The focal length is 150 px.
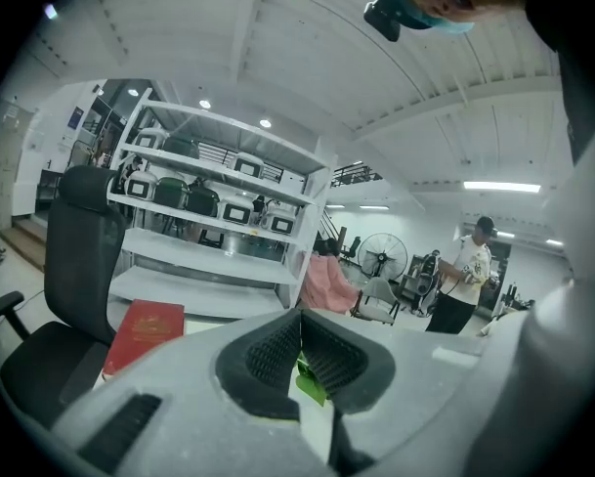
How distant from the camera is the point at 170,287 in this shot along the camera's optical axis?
1316 mm

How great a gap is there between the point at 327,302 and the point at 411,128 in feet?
8.479

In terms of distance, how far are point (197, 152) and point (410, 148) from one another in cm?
300.6

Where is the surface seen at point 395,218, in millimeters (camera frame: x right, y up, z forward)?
(3294, 674, 4402)

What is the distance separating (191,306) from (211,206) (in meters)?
1.009

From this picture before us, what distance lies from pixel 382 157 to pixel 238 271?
308.4 cm

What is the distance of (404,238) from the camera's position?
13.190 feet

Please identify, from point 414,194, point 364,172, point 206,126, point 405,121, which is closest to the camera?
point 206,126

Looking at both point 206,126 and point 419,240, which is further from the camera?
point 419,240

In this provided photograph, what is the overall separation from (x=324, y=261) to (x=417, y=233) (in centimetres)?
360.5

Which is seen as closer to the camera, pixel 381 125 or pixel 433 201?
pixel 381 125

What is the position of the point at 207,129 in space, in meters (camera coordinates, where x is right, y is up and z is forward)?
(-0.890, 1.071, 1.123)

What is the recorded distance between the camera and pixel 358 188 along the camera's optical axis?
4715mm

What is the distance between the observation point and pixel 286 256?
2.009m

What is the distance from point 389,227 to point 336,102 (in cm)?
424.4

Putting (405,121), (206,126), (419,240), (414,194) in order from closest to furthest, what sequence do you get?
(206,126), (405,121), (414,194), (419,240)

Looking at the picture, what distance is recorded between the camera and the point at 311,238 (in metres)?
1.546

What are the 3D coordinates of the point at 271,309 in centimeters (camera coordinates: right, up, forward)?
(-31.1, -83.2, 162.2)

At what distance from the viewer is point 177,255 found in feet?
3.709

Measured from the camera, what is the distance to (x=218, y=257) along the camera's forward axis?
57.91 inches

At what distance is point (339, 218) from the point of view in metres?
6.621

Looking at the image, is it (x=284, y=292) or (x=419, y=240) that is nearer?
(x=284, y=292)

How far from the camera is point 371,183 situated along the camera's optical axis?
4.230 m
